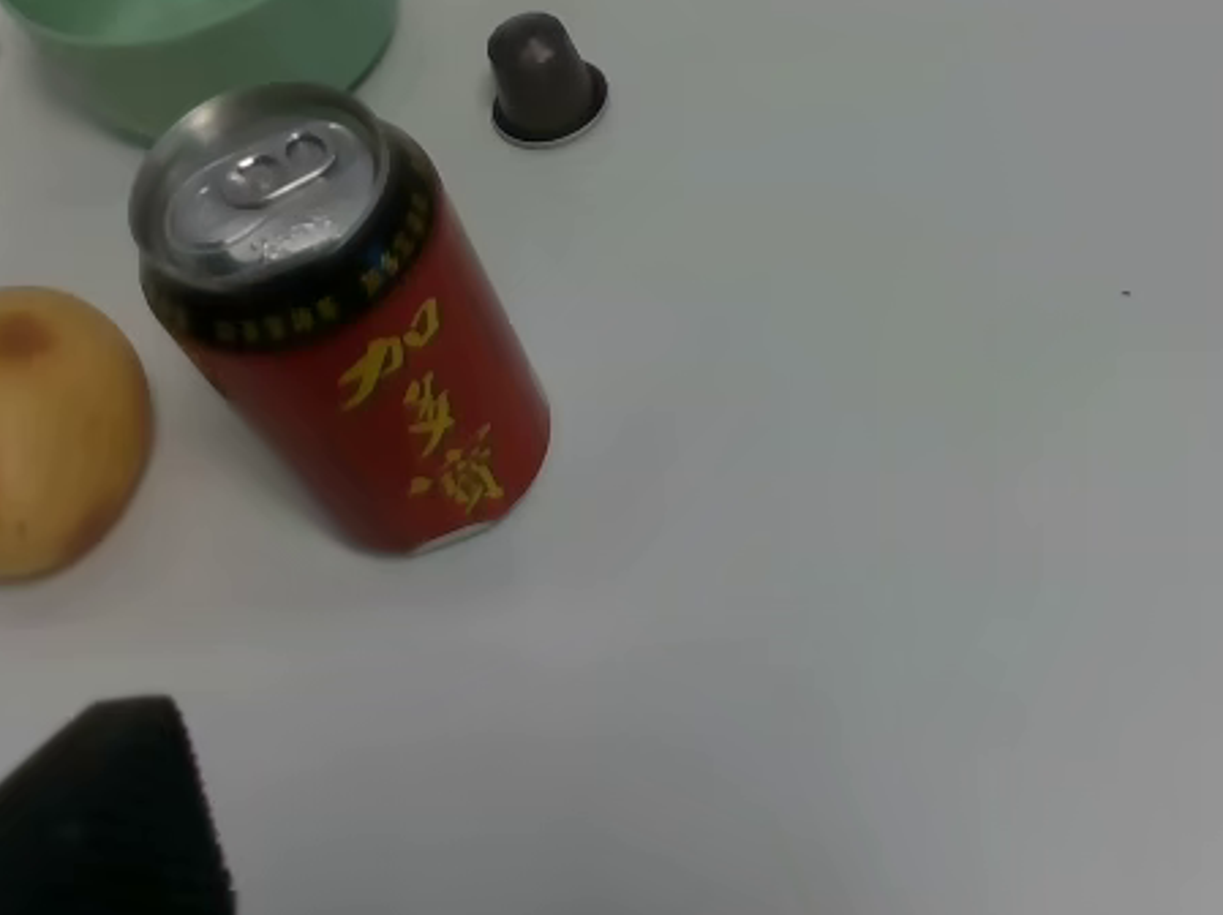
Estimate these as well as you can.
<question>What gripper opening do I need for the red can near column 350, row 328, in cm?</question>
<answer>I'd put it at 6.1 centimeters.</answer>
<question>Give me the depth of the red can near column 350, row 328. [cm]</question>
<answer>It's about 34.4 centimeters away.</answer>
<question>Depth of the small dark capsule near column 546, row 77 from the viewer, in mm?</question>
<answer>The camera is 486 millimeters from the small dark capsule near column 546, row 77.</answer>
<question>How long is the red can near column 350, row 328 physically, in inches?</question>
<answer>Best guess, 4.7 inches.</answer>
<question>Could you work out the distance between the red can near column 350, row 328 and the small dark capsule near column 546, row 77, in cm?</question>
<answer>About 16.3 centimeters, straight-line.</answer>
